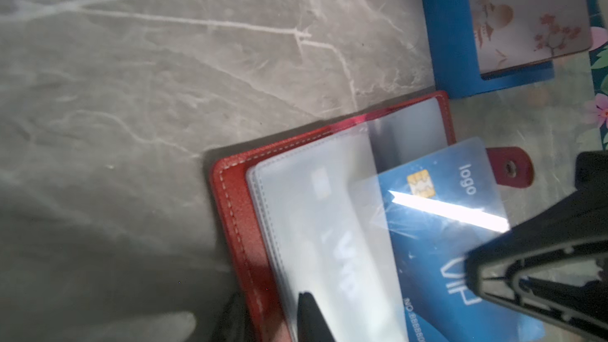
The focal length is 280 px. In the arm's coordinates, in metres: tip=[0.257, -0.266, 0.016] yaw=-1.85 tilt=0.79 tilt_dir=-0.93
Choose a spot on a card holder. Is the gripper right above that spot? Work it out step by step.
Card holder: pixel (235, 227)
Where the gripper would land: (265, 306)
Gap right in the image ~ -0.012 m
Gap up in the image ~ 0.027 m
Image right, in the arm's axes = (cos(yaw), sin(yaw)) = (cos(-1.85), sin(-1.85)) = (-0.276, -0.961)
Image up, in the arm's axes = (-sin(yaw), cos(yaw)) = (0.961, -0.276)
Move = gap right * image right + gap up * image up = -0.012 * (-0.276, -0.961) + 0.027 * (0.961, -0.276) = (0.029, 0.004) m
Goal = tip + move = (0.257, -0.266) + (0.029, 0.004) = (0.286, -0.262) m
Distance to move = sqrt(0.029**2 + 0.004**2) = 0.029 m
Lined up (within 0.02 m)? 0.029 >= 0.02, so no
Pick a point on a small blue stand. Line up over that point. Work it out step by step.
Small blue stand: pixel (443, 28)
Where the gripper would land: (265, 306)
Gap right in the image ~ 0.127 m
Gap up in the image ~ 0.132 m
Image right, in the arm's axes = (cos(yaw), sin(yaw)) = (cos(-1.85), sin(-1.85)) = (-0.276, -0.961)
Image up, in the arm's axes = (-sin(yaw), cos(yaw)) = (0.961, -0.276)
Move = gap right * image right + gap up * image up = 0.127 * (-0.276, -0.961) + 0.132 * (0.961, -0.276) = (0.092, -0.158) m
Goal = tip + move = (0.257, -0.266) + (0.092, -0.158) = (0.349, -0.424) m
Distance to move = sqrt(0.092**2 + (-0.158)**2) = 0.183 m
Lined up to begin with (within 0.02 m)? 0.183 >= 0.02, so no
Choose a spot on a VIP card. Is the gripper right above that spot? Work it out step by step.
VIP card: pixel (343, 265)
Where the gripper would land: (265, 306)
Gap right in the image ~ 0.035 m
Gap up in the image ~ 0.009 m
Image right, in the arm's axes = (cos(yaw), sin(yaw)) = (cos(-1.85), sin(-1.85)) = (-0.276, -0.961)
Image up, in the arm's axes = (-sin(yaw), cos(yaw)) = (0.961, -0.276)
Move = gap right * image right + gap up * image up = 0.035 * (-0.276, -0.961) + 0.009 * (0.961, -0.276) = (-0.001, -0.036) m
Goal = tip + move = (0.257, -0.266) + (-0.001, -0.036) = (0.256, -0.302) m
Distance to move = sqrt((-0.001)**2 + (-0.036)**2) = 0.036 m
Lined up (within 0.02 m)? 0.036 >= 0.02, so no
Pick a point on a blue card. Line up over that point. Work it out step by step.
Blue card: pixel (438, 313)
Where the gripper would land: (265, 306)
Gap right in the image ~ 0.079 m
Gap up in the image ~ -0.013 m
Image right, in the arm's axes = (cos(yaw), sin(yaw)) = (cos(-1.85), sin(-1.85)) = (-0.276, -0.961)
Image up, in the arm's axes = (-sin(yaw), cos(yaw)) = (0.961, -0.276)
Move = gap right * image right + gap up * image up = 0.079 * (-0.276, -0.961) + (-0.013) * (0.961, -0.276) = (-0.034, -0.072) m
Goal = tip + move = (0.257, -0.266) + (-0.034, -0.072) = (0.223, -0.338) m
Distance to move = sqrt((-0.034)**2 + (-0.072)**2) = 0.080 m
Lined up to begin with (within 0.02 m)? 0.080 >= 0.02, so no
